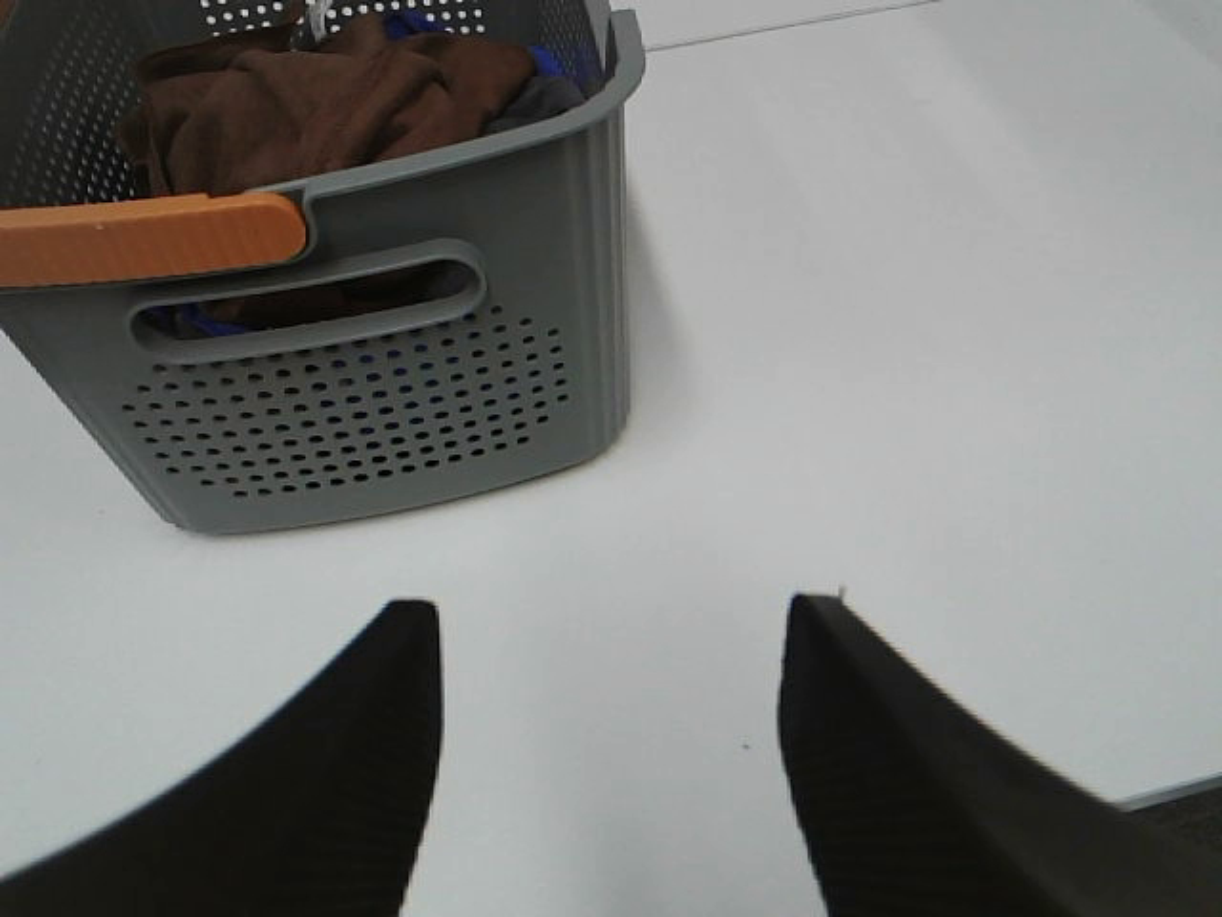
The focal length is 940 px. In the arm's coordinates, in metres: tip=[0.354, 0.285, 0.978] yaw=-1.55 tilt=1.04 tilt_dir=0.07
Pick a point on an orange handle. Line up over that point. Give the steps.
Orange handle: pixel (142, 237)
Where the gripper would land: below the picture
Gap right in the picture ≈ -0.146 m
Gap up in the picture ≈ 0.174 m
Picture right, in the arm's axes = (cos(yaw), sin(yaw)) = (cos(-1.55), sin(-1.55)) = (0.021, -1.000)
Picture up, in the arm's axes = (-sin(yaw), cos(yaw)) = (1.000, 0.021)
Move = gap right * picture right + gap up * picture up = -0.146 * (0.021, -1.000) + 0.174 * (1.000, 0.021) = (0.171, 0.150) m
Goal = tip + move = (0.354, 0.285) + (0.171, 0.150) = (0.525, 0.435) m
Distance to move = sqrt(0.171^2 + 0.150^2) = 0.227 m
Lined up to begin with (within 0.02 m)? 0.227 >= 0.02, so no
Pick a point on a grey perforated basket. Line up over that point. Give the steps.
Grey perforated basket: pixel (382, 402)
Where the gripper would land: below the picture
Gap right in the picture ≈ -0.099 m
Gap up in the picture ≈ 0.191 m
Picture right, in the arm's axes = (cos(yaw), sin(yaw)) = (cos(-1.55), sin(-1.55)) = (0.021, -1.000)
Picture up, in the arm's axes = (-sin(yaw), cos(yaw)) = (1.000, 0.021)
Move = gap right * picture right + gap up * picture up = -0.099 * (0.021, -1.000) + 0.191 * (1.000, 0.021) = (0.189, 0.103) m
Goal = tip + move = (0.354, 0.285) + (0.189, 0.103) = (0.543, 0.388) m
Distance to move = sqrt(0.189^2 + 0.103^2) = 0.215 m
Lined up to begin with (within 0.02 m)? 0.215 >= 0.02, so no
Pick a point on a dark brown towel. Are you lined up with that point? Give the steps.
Dark brown towel: pixel (314, 106)
Where the gripper would land: below the picture
Gap right in the picture ≈ -0.136 m
Gap up in the picture ≈ 0.320 m
Picture right, in the arm's axes = (cos(yaw), sin(yaw)) = (cos(-1.55), sin(-1.55)) = (0.021, -1.000)
Picture up, in the arm's axes = (-sin(yaw), cos(yaw)) = (1.000, 0.021)
Move = gap right * picture right + gap up * picture up = -0.136 * (0.021, -1.000) + 0.320 * (1.000, 0.021) = (0.317, 0.143) m
Goal = tip + move = (0.354, 0.285) + (0.317, 0.143) = (0.671, 0.428) m
Distance to move = sqrt(0.317^2 + 0.143^2) = 0.348 m
Lined up (within 0.02 m)? 0.348 >= 0.02, so no
